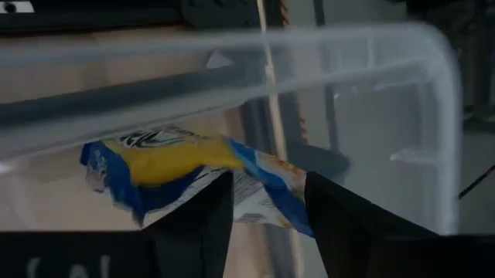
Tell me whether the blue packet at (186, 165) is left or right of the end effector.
left
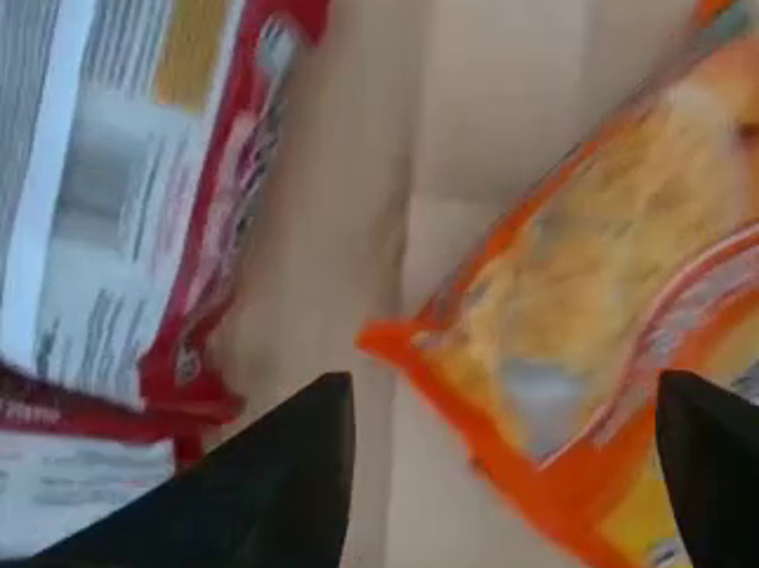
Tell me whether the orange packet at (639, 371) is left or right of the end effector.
right
